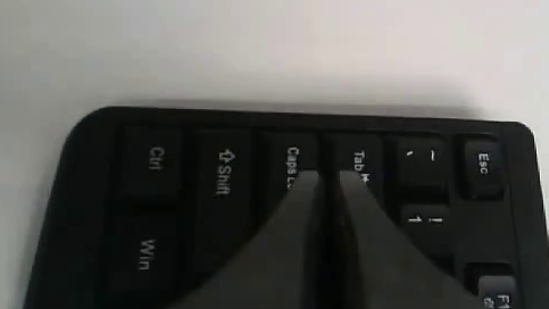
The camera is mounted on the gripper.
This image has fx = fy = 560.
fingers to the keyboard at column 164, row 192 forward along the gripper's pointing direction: 3.0 centimeters
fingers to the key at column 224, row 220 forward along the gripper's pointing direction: 2.6 centimeters
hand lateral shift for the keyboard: Left 4.3 centimeters
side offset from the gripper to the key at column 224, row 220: Left 2.7 centimeters
